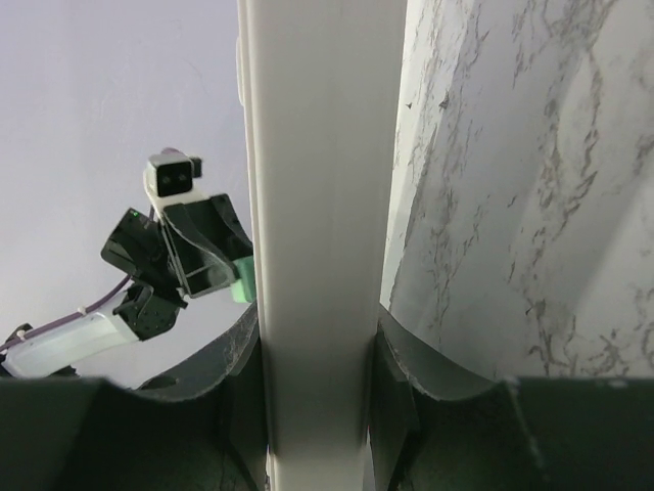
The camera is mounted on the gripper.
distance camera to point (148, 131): 73.4 centimeters.
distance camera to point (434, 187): 14.9 centimeters.
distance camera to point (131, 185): 77.4 centimeters.
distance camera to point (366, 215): 8.8 centimeters.
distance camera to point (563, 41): 8.9 centimeters.
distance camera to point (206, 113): 73.3 centimeters.
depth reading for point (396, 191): 18.9 centimeters.
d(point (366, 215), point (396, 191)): 10.5 centimeters.
